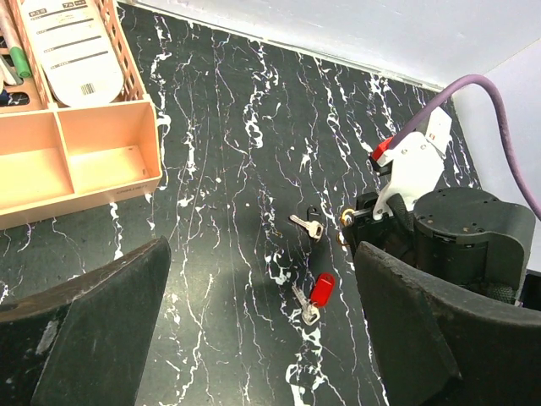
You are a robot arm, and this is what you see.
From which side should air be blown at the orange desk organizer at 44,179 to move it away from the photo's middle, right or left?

Right

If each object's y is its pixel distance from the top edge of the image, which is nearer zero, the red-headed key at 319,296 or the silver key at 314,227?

The silver key

